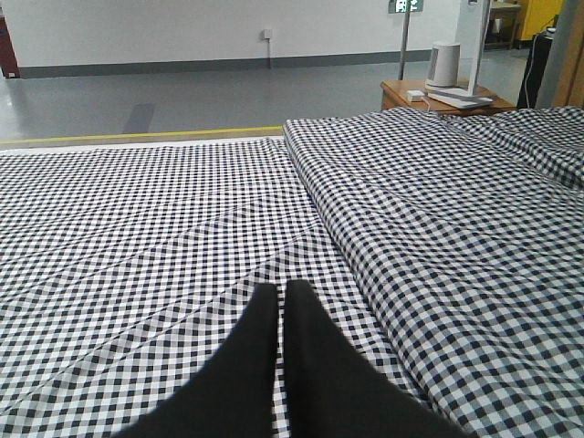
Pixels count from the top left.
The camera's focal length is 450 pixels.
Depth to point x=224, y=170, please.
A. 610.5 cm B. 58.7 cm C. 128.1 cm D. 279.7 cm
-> C. 128.1 cm
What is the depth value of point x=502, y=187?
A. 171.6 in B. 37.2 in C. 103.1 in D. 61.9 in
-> B. 37.2 in
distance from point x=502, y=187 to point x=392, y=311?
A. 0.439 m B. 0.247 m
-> A. 0.439 m
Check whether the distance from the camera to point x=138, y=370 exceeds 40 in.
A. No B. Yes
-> A. No
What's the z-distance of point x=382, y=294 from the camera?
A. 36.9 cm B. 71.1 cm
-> B. 71.1 cm
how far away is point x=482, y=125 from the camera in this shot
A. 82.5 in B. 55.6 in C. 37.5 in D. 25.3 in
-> B. 55.6 in
